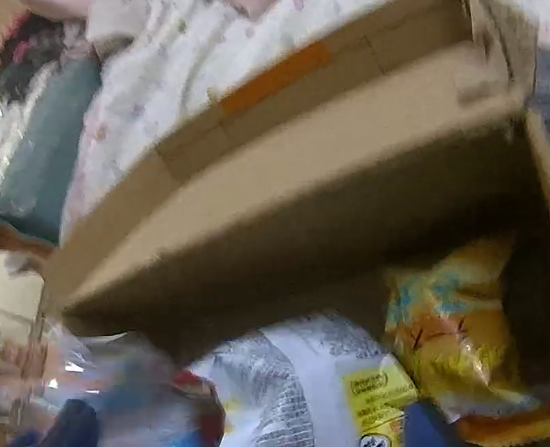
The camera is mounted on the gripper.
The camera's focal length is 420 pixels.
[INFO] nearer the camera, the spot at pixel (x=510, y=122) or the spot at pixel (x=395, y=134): The spot at pixel (x=510, y=122).
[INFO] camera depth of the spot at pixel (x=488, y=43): 0.14 meters.
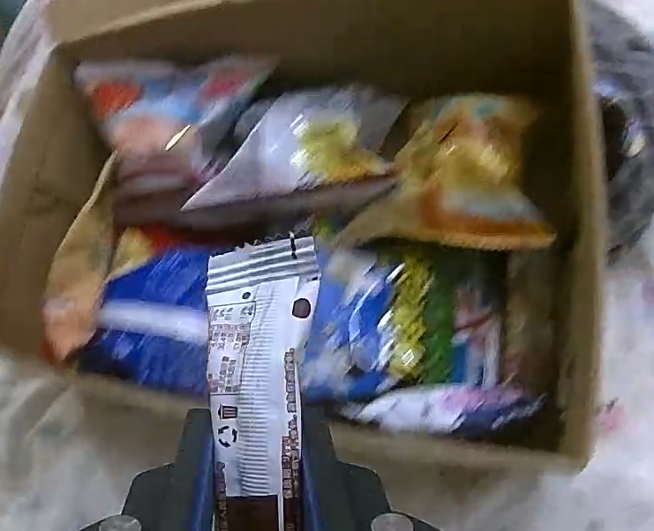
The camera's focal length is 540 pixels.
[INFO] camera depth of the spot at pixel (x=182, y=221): 0.27 meters.
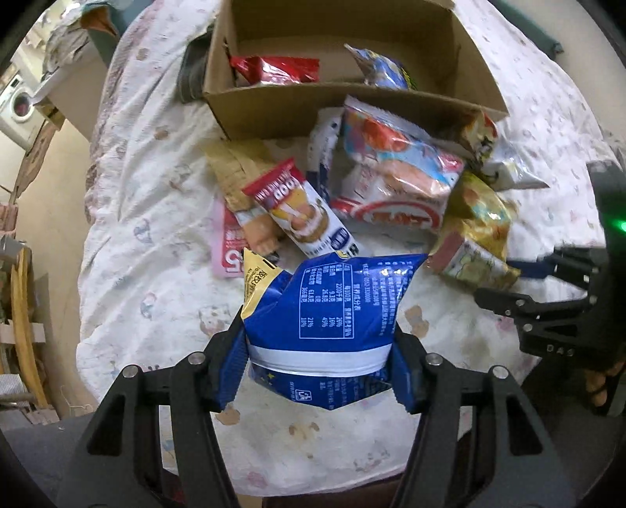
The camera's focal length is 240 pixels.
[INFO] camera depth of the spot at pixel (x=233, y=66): 0.19 meters.
